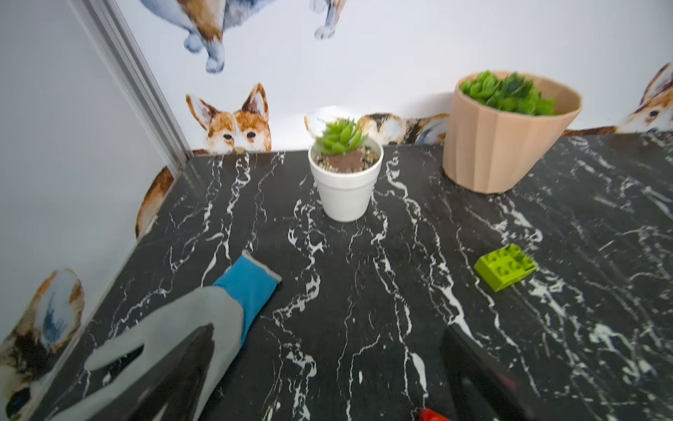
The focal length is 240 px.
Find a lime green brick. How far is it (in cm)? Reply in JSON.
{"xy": [505, 265], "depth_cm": 25.4}
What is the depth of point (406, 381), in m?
0.21
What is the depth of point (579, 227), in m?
0.30
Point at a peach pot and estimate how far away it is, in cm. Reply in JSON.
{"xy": [496, 144], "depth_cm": 28.5}
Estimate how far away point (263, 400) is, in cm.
20.2
